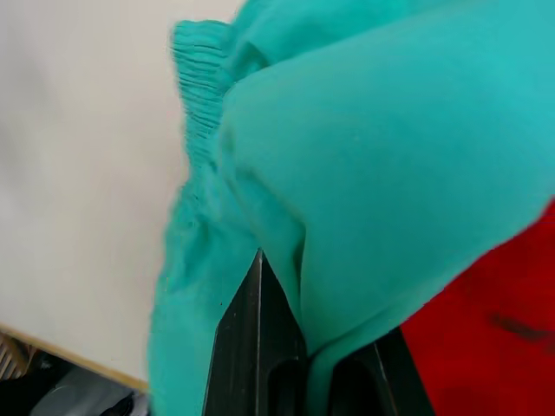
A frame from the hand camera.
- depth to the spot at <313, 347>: 2.6 inches
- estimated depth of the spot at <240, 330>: 2.5 inches
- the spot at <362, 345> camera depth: 2.4 inches
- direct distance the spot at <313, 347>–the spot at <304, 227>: 0.9 inches
